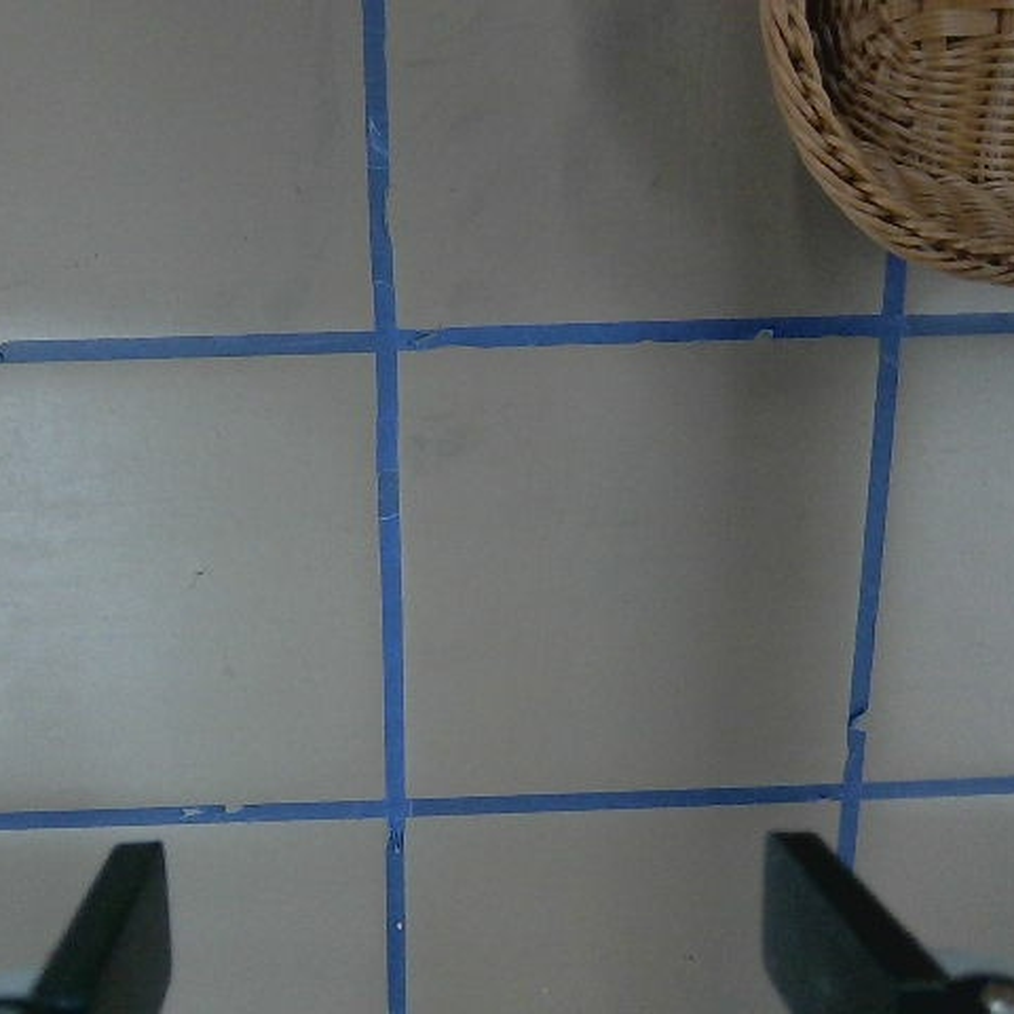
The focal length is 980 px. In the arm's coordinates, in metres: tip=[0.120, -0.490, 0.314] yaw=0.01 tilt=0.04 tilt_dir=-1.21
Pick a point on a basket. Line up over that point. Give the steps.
Basket: pixel (919, 104)
Spot straight below the gripper: (403, 528)
Gap right in the image ≈ 0.227 m
Gap up in the image ≈ 0.185 m
Image right, in the arm's axes = (cos(yaw), sin(yaw)) = (cos(0.01), sin(0.01)) = (1.000, 0.010)
Image up, in the arm's axes = (-sin(yaw), cos(yaw)) = (-0.010, 1.000)
Move = gap right · image right + gap up · image up = 0.227 · (1.000, 0.010) + 0.185 · (-0.010, 1.000) = (0.225, 0.187) m
Goal = tip + move = (0.120, -0.490) + (0.225, 0.187) = (0.345, -0.303) m
Length of the move = √(0.225² + 0.187²) = 0.293 m
Already lined up (within 0.02 m)? 0.293 ≥ 0.02, so no
